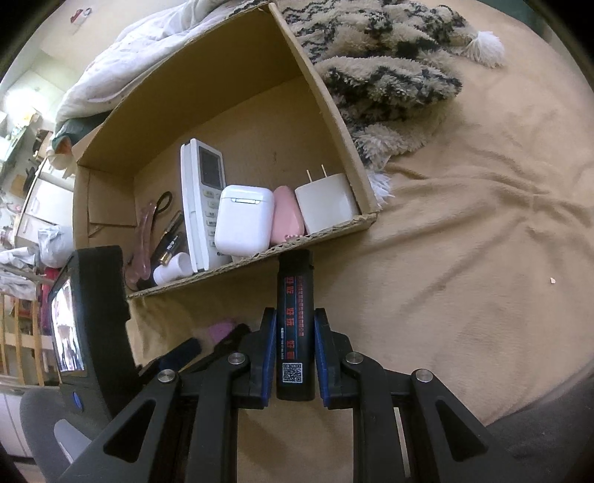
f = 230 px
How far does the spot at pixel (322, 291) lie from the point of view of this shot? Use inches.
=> 6.7
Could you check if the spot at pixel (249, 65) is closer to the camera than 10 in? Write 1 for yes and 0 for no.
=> 1
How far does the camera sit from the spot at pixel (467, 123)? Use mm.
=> 145
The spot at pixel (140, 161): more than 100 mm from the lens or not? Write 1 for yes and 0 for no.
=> 1
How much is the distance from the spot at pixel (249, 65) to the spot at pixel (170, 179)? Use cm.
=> 16.0
